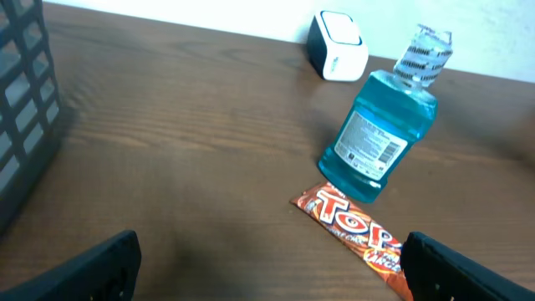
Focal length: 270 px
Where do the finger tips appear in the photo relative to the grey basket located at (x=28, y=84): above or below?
Below

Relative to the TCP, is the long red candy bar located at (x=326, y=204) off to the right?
Yes

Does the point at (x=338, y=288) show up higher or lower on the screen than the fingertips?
Lower

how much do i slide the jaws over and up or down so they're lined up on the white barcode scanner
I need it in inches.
4.6 inches to the right, 1.0 inches up

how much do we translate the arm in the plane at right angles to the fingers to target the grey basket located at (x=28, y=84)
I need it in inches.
6.8 inches to the left, 1.2 inches up

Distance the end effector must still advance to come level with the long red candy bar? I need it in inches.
6.2 inches

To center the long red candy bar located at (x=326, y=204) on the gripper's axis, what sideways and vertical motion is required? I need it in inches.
2.3 inches to the right, 4.0 inches down

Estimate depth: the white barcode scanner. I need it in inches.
18.3 inches

